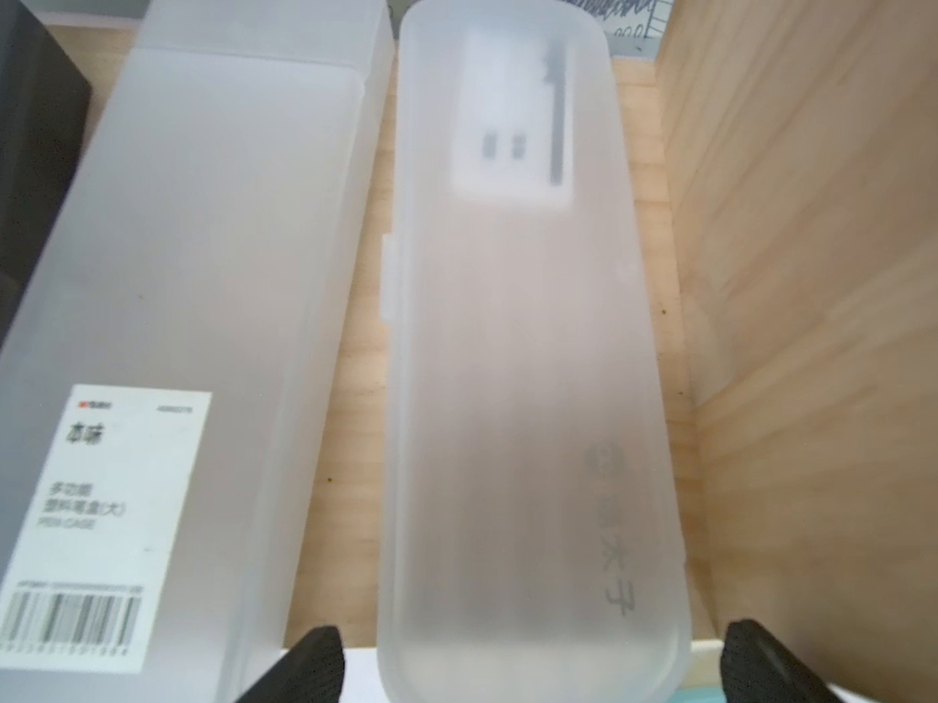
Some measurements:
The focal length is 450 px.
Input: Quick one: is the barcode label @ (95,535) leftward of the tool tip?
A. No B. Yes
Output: B.
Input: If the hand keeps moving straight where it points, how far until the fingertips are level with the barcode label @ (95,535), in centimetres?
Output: 1.0 centimetres
